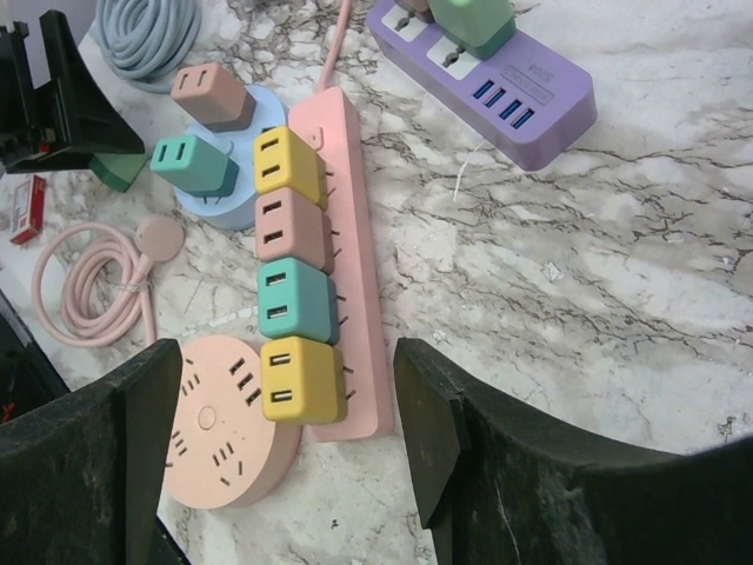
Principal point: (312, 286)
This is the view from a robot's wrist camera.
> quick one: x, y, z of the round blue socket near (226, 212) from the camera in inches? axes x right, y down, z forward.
-2.4, -2.1, 14.3
